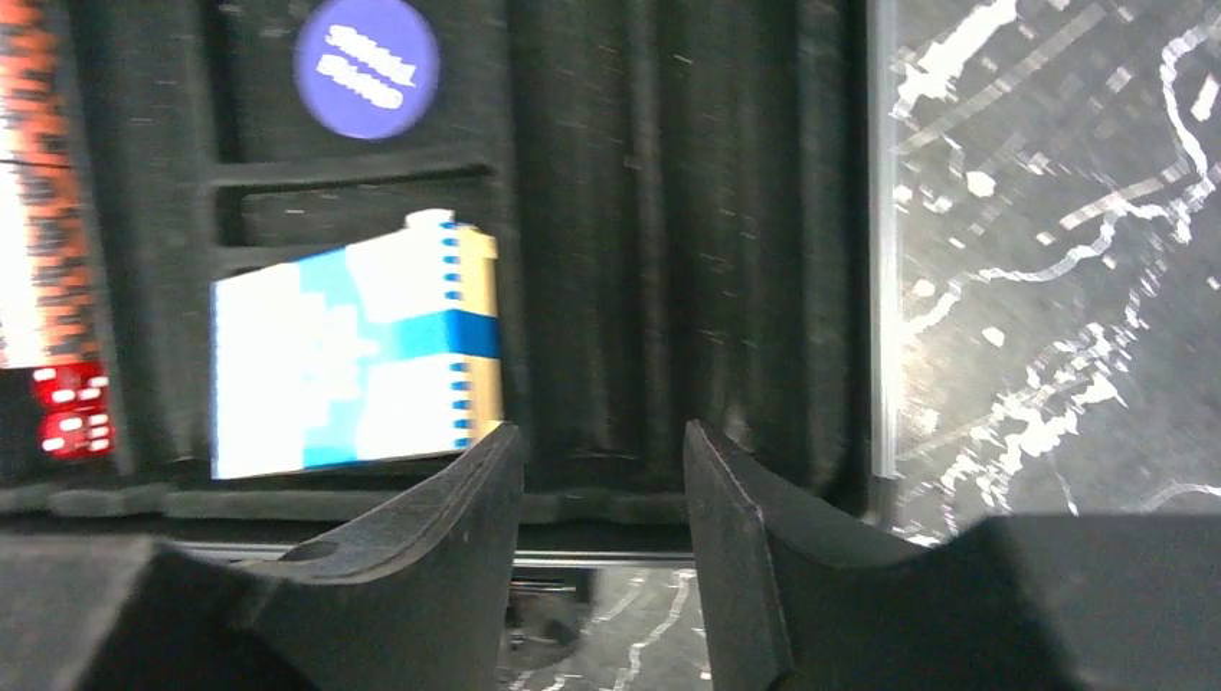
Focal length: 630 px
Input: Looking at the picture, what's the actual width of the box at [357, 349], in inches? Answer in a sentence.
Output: A gripper closing on the box at [357, 349] needs an opening of about 2.5 in.
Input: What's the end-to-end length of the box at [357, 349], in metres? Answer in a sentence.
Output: The actual length of the box at [357, 349] is close to 0.092 m.
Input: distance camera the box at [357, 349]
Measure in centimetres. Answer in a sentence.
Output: The box at [357, 349] has a depth from the camera of 18.6 cm.
